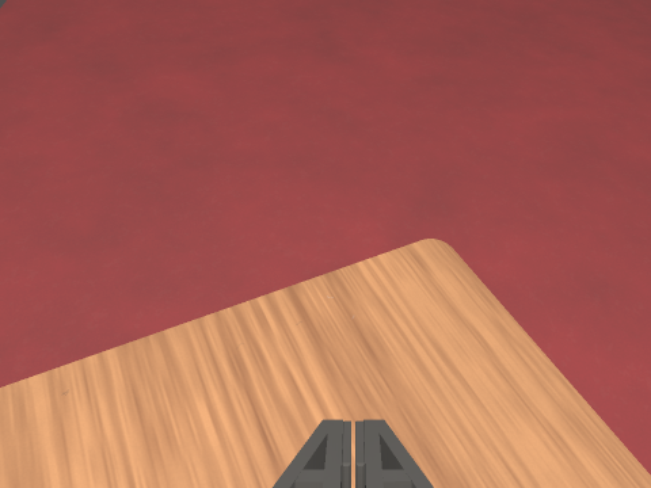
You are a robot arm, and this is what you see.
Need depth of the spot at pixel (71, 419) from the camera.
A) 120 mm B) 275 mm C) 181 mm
C) 181 mm

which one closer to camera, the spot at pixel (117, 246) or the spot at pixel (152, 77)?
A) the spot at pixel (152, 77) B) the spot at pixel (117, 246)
B) the spot at pixel (117, 246)

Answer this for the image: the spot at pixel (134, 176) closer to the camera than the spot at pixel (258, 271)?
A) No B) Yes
A) No

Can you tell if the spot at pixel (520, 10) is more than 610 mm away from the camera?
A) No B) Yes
A) No

